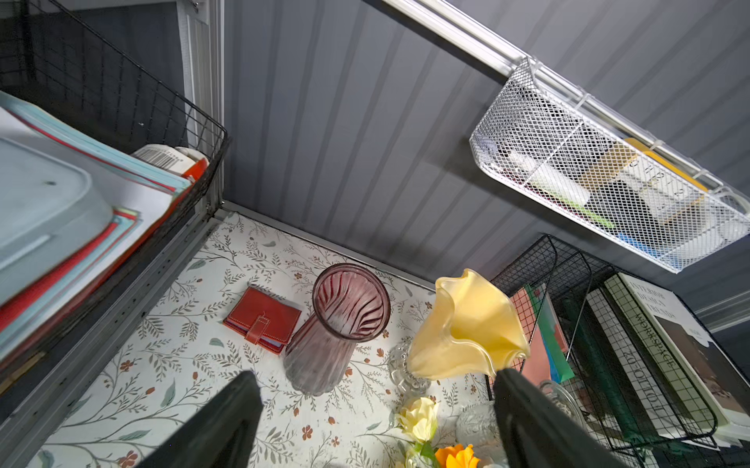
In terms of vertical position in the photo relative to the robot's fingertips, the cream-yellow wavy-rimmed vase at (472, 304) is further up.
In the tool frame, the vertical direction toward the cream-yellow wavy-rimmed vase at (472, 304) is down.
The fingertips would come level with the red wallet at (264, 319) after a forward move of 27 centimetres.
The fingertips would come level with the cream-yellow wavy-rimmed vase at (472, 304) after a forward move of 27 centimetres.
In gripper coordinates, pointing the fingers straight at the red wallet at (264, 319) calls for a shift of 18 centimetres left and 23 centimetres down.
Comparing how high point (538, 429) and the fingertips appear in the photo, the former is lower.
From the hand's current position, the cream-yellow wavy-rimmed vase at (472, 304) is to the right.
